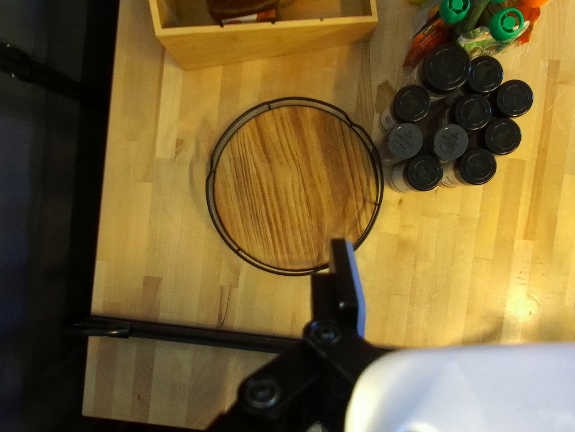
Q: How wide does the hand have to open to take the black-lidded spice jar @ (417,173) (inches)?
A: 1.6 in.
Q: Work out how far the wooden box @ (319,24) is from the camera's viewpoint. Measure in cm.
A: 51.6 cm.
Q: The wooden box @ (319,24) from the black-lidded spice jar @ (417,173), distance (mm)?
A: 219 mm.
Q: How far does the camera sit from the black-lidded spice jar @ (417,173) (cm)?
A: 49.9 cm.
